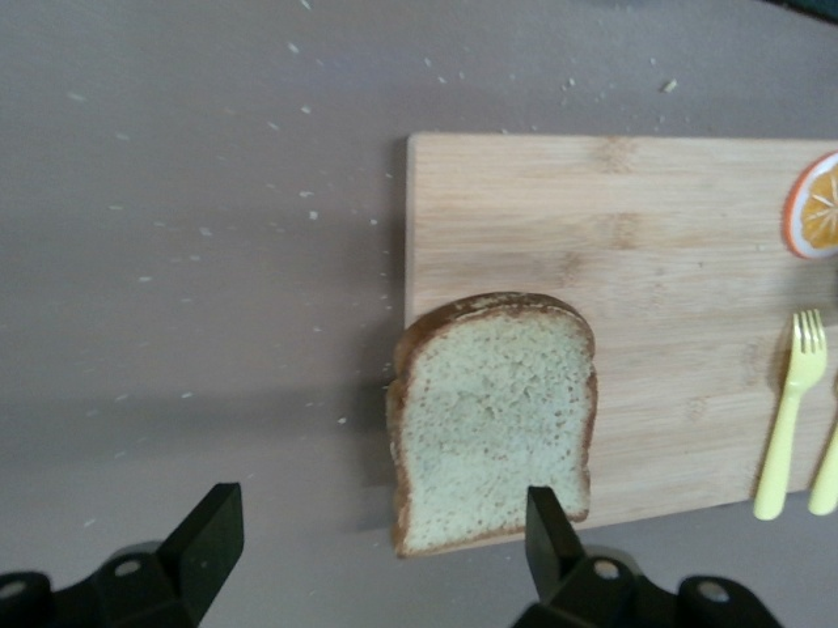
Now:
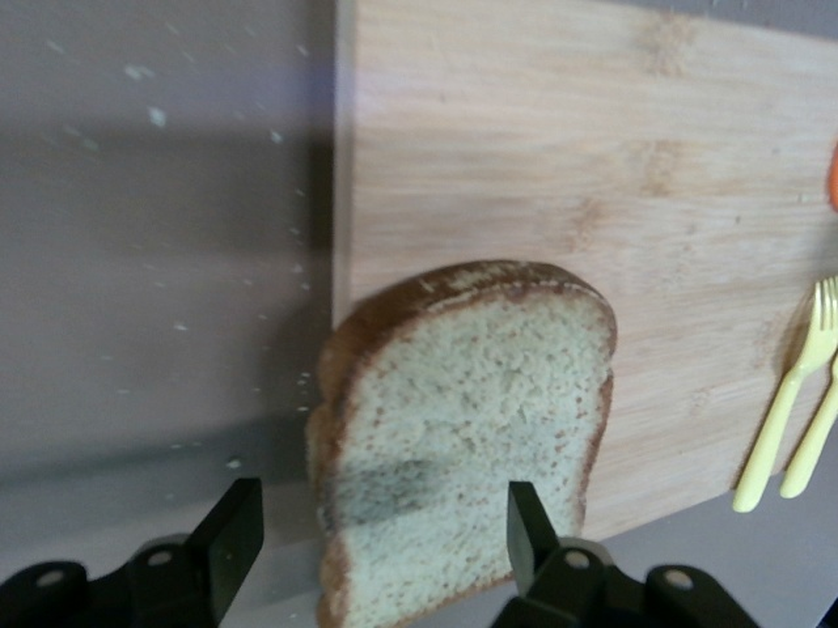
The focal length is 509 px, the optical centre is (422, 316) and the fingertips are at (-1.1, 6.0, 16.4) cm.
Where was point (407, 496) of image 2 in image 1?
[449, 444]
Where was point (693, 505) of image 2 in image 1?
[711, 506]
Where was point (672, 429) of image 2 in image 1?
[673, 430]
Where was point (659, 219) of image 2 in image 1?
[630, 264]
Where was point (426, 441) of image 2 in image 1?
[459, 406]
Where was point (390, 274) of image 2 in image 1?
[438, 299]
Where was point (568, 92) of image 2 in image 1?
[547, 188]
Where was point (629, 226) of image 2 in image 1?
[605, 270]
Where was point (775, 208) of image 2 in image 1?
[736, 255]
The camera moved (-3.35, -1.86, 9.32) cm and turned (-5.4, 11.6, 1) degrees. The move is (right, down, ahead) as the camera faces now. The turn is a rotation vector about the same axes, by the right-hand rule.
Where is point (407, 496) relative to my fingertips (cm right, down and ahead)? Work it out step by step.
In image 1: (449, 444)
Lens distortion: small
Without the rotation = (449, 444) rotated by (5.4, -11.6, -1) degrees = (348, 395)
Disparity in y = 395 - 496 = -101 px
Pixels from centre = 395 - 316 = 79 px
Depth = (focal length * move down - pixels from centre * move ahead) / disparity = (509 * (-1.86) - 79 * 9.32) / (-101) = (-946.74 - 736.28) / (-101) = -1683.02 / (-101) = 16.7 cm
Right of the camera = (x - centre x) * depth / focal length = (407 - 422) * 16.7 / 509 = -0.5 cm
Down from the camera = (y - centre y) * depth / focal length = (496 - 316) * 16.7 / 509 = 5.9 cm
From the fingertips = (right, down, depth) - fingertips = (-0.5, 5.9, 16.7) - (-1.1, 6.0, 16.4) = (0.6, -0.1, 0.3) cm
Would the fingertips close on that exact spot? yes
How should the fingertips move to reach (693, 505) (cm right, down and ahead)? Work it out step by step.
In image 1: (711, 506)
Lens distortion: small
Without the rotation = (711, 506) rotated by (5.4, -11.6, -1) degrees = (584, 436)
Disparity in x = 584 - 693 = -109 px
Pixels from centre = 584 - 422 = 162 px
Depth = (focal length * move right - pixels from centre * move ahead) / disparity = (509 * (-3.35) - 162 * 9.32) / (-109) = (-1705.15 - 1509.84) / (-109) = -3214.99 / (-109) = 29.5 cm
Right of the camera: about 15.9 cm
Down from the camera: about 11.1 cm
From the fingertips = (right, down, depth) - fingertips = (15.9, 11.1, 29.5) - (-1.1, 6.0, 16.4) = (17.0, 5.1, 13.1) cm
Would the fingertips close on that exact spot? no
